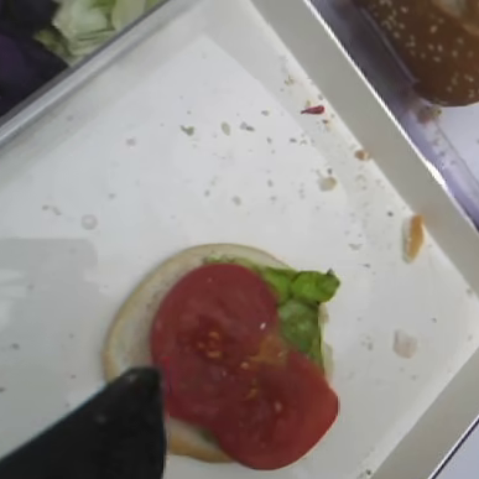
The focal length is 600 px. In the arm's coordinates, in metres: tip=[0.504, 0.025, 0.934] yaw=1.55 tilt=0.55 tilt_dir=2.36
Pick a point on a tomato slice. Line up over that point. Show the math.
Tomato slice: pixel (235, 380)
Where the gripper would land: (207, 347)
Error right in the picture ≈ 0.010 m
Error up in the picture ≈ -0.013 m
Picture right, in the arm's axes = (cos(yaw), sin(yaw)) = (cos(1.55), sin(1.55)) = (0.021, 1.000)
Picture up, in the arm's axes = (-sin(yaw), cos(yaw)) = (-1.000, 0.021)
Move = error right × picture right + error up × picture up = 0.010 × (0.021, 1.000) + (-0.013) × (-1.000, 0.021) = (0.013, 0.010) m
Target = tip + move = (0.504, 0.025) + (0.013, 0.010) = (0.517, 0.035) m
Length of the move = √(0.013² + 0.010²) = 0.016 m
Lined up to begin with (within 0.02 m)? 0.016 < 0.02, so yes
